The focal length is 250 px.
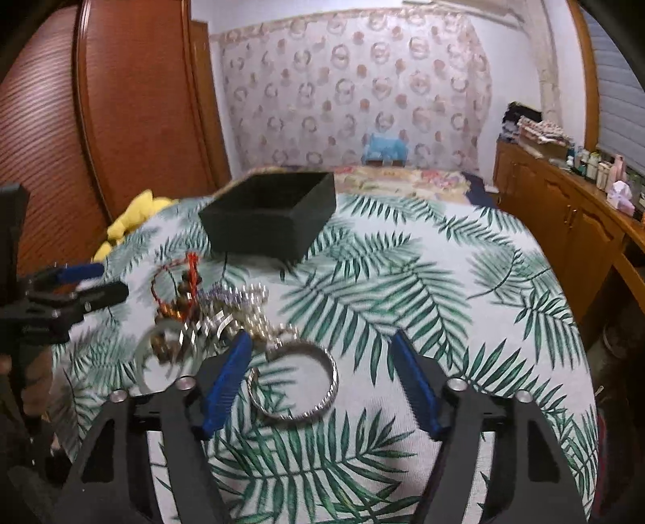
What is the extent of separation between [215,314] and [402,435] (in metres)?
0.16

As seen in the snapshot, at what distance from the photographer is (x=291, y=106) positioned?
70.72 inches

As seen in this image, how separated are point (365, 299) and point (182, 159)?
52.23 inches

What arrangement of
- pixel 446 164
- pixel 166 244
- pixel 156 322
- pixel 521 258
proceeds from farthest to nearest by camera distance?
pixel 446 164 → pixel 166 244 → pixel 521 258 → pixel 156 322

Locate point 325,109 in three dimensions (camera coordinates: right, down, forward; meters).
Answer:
(0.037, -1.365, 1.766)

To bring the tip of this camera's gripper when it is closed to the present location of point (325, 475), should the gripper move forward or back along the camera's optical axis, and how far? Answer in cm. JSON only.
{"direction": "back", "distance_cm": 2.4}

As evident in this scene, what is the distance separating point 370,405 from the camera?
5.41 inches

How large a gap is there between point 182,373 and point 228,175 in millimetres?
2535

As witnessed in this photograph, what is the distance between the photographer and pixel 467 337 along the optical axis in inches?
6.38

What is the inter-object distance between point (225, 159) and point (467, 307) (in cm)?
253.4

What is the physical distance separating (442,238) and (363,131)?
194.8cm

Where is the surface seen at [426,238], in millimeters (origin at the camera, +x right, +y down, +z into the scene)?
(121, -39, 267)

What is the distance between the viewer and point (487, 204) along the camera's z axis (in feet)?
3.15

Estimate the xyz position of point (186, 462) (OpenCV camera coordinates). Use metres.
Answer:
(-0.033, 0.046, 0.040)

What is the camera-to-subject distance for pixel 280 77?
1627mm

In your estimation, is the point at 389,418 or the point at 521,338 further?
the point at 521,338

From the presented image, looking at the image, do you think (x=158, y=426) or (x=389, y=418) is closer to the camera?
(x=158, y=426)

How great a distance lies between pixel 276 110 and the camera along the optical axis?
1837 millimetres

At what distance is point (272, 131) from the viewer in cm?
197.7

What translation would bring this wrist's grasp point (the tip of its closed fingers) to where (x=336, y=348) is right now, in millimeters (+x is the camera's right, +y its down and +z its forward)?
(10, 19, 45)

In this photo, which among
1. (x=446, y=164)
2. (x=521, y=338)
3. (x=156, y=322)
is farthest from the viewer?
(x=446, y=164)

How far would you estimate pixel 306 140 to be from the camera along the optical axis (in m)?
1.98

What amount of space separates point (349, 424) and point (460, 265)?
0.19 m

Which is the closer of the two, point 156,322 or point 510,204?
point 156,322

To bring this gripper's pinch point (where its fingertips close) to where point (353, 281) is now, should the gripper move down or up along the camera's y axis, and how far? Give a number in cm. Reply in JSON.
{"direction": "up", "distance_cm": 2.7}

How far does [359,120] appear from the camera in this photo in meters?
1.77

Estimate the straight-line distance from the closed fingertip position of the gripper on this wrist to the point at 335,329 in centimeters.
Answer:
5.9
